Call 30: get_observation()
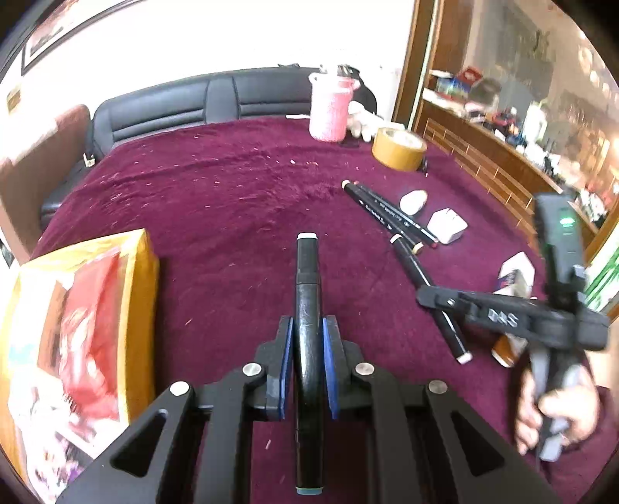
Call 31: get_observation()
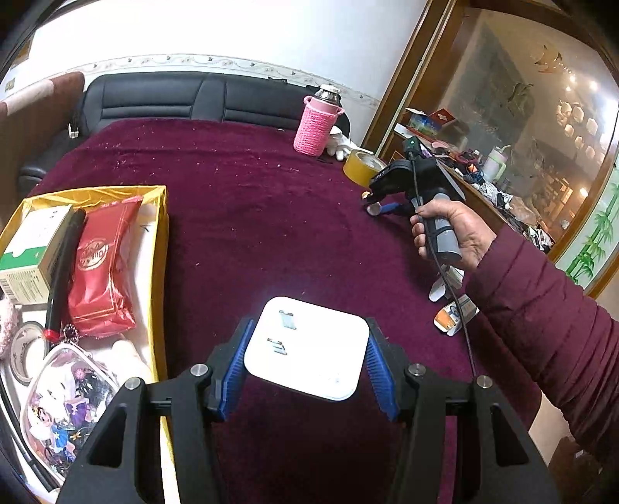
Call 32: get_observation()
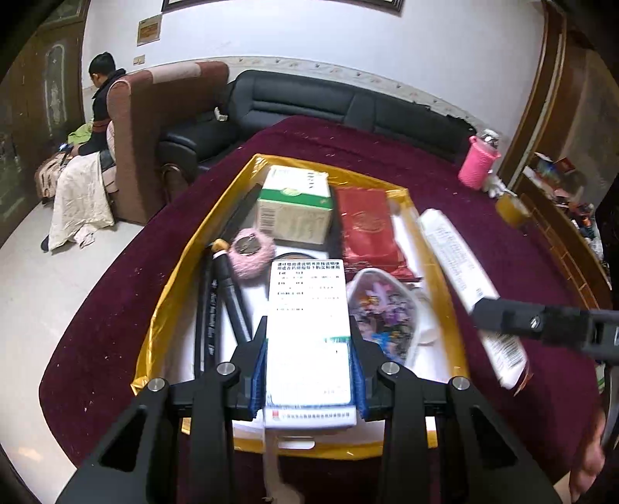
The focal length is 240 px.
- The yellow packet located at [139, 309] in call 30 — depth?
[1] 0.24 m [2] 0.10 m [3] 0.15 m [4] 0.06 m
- 3
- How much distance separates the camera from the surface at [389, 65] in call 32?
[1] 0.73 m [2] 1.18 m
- 2
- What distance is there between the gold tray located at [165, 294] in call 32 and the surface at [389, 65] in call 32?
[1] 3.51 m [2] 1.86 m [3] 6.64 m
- 2
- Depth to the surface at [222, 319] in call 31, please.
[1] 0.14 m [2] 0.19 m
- 2
